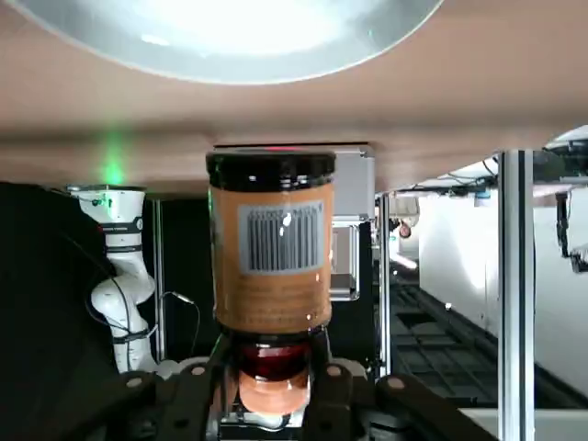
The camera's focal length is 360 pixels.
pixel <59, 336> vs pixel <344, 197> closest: Pixel <344, 197>.
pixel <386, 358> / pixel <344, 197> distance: 1479 mm.
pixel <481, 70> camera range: 281 mm.
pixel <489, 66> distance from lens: 274 mm.
